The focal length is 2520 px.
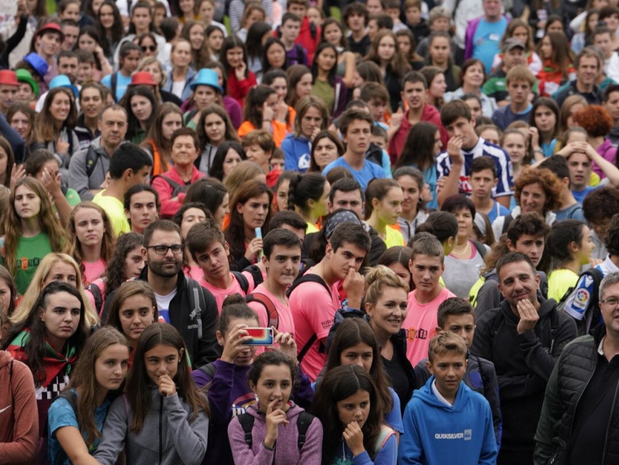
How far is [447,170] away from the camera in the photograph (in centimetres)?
2458

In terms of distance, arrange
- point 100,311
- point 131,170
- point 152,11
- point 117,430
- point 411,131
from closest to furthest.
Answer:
point 117,430
point 100,311
point 131,170
point 411,131
point 152,11

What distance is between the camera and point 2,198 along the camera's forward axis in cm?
1985

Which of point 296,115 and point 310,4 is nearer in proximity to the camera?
point 296,115

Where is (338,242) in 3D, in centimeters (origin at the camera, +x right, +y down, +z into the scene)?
(19, 7, 1638)

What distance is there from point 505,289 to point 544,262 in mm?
2489

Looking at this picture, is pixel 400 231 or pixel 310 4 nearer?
pixel 400 231

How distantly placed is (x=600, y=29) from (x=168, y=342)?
68.7ft

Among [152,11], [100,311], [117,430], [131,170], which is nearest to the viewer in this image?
[117,430]

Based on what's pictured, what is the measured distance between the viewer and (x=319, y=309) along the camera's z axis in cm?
1589

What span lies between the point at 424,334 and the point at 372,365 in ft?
6.72

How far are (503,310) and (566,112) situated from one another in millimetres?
12021

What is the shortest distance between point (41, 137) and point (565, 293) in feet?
29.5

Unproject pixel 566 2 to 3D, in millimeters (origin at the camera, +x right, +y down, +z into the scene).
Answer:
(4150, -3721, 40698)

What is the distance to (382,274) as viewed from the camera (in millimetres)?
15657

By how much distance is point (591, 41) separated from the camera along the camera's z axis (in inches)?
1402

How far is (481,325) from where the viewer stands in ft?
53.6

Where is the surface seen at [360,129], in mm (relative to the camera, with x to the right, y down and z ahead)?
(462, -930, 22673)

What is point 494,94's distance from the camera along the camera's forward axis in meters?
32.2

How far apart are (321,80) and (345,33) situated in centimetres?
675

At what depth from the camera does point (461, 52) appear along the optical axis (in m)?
37.1

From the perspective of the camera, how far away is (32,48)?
3356cm

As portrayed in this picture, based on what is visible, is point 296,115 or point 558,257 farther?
point 296,115
